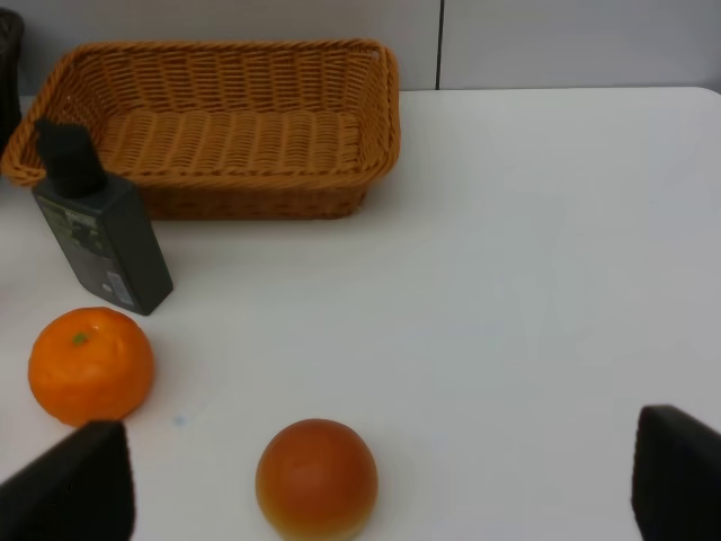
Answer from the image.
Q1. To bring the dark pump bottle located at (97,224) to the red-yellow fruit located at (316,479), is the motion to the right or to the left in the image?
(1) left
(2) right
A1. 2

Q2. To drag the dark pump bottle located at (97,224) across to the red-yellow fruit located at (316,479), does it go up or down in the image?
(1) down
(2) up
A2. 1

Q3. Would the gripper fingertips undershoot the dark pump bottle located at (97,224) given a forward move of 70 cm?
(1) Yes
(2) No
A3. 2

